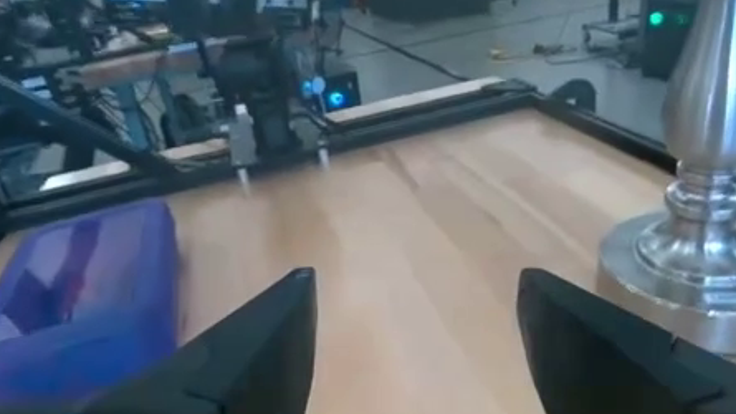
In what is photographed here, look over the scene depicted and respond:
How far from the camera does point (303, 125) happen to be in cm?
70.9

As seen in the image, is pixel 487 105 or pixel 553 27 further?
pixel 553 27

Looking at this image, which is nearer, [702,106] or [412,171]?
[702,106]

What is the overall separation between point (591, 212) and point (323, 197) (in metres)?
0.28

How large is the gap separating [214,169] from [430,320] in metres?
0.40

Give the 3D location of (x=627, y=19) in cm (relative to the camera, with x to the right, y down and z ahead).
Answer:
(183.5, -132.6, 373.9)

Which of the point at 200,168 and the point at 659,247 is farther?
the point at 200,168

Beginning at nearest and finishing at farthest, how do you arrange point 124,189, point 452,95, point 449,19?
point 124,189, point 452,95, point 449,19

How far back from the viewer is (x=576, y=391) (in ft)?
0.28

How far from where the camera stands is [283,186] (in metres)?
0.65

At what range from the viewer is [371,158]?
693 mm

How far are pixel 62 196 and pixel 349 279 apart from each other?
44.2 centimetres

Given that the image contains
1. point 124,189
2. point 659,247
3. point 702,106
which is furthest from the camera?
point 124,189

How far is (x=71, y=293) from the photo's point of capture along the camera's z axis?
469 millimetres

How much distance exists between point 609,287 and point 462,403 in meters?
0.14

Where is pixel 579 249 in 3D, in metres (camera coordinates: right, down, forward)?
(0.176, 0.035, 0.443)

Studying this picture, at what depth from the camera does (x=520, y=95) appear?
0.77m

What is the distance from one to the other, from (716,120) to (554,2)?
4755mm

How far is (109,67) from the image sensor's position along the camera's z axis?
1665mm

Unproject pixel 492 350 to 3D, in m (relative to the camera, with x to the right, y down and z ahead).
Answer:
(0.083, 0.095, 0.358)

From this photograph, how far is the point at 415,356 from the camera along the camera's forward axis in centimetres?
36.2

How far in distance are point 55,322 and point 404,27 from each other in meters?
4.67

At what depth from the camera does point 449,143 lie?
0.70 m
